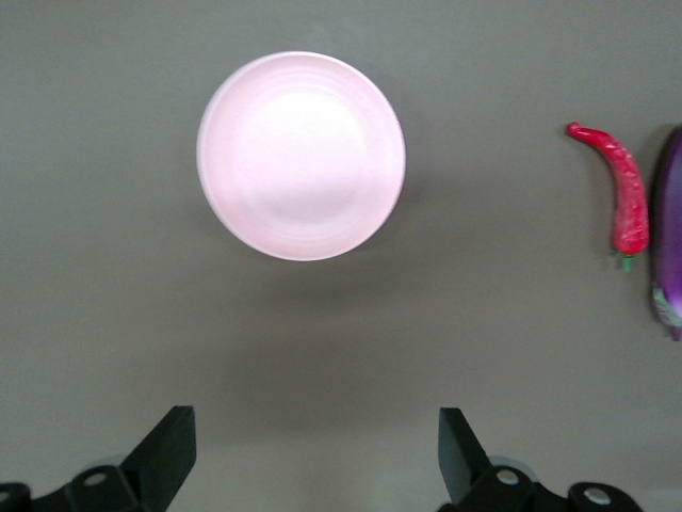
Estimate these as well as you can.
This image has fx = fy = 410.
Q: If you cut the picture in two and binned the half without the chili at pixel (620, 191), which half, left or right, did you bin?
A: left
Q: To line up the gripper with the chili at pixel (620, 191), which way, left or right, should the gripper be moved in the camera's view?
A: right
